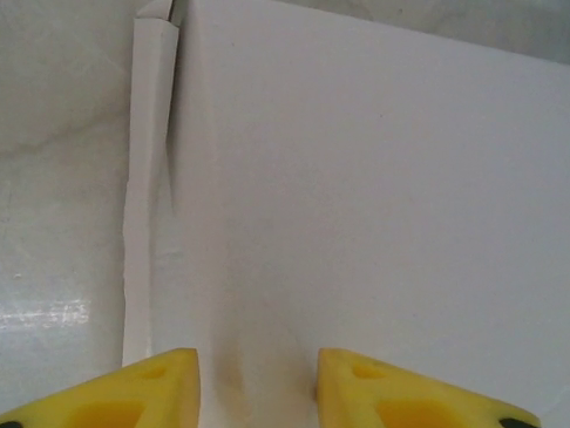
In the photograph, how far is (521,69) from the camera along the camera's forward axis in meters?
0.17

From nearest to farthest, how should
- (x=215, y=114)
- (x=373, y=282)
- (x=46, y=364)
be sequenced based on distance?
(x=215, y=114)
(x=373, y=282)
(x=46, y=364)

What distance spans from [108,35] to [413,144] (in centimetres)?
8.6

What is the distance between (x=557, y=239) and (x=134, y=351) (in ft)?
0.50

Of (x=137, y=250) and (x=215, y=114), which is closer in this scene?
(x=215, y=114)

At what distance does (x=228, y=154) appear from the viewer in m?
0.10

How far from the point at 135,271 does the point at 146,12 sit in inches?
3.04

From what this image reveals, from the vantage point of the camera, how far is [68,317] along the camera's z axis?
13.8 centimetres

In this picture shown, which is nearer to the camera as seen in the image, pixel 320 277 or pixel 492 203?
pixel 320 277

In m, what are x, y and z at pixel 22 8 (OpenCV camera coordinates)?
(-0.061, -0.048, 0.101)

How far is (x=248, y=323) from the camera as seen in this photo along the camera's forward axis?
9.5 centimetres

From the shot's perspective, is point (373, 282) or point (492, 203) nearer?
point (373, 282)

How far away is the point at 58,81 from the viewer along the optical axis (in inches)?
4.37

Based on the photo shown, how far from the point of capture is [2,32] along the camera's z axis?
10.0 centimetres

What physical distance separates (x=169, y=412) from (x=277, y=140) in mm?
60

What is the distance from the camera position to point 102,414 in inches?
2.78

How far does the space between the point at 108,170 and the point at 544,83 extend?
0.16 metres

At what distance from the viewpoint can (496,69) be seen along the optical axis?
157mm

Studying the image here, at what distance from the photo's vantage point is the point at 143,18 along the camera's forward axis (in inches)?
4.33

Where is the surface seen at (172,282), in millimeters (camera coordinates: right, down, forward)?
(-37, 22, 149)

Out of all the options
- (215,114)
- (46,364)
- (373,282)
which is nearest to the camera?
(215,114)

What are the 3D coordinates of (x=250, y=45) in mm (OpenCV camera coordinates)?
(-8, -38, 101)

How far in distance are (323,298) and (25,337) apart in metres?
0.09
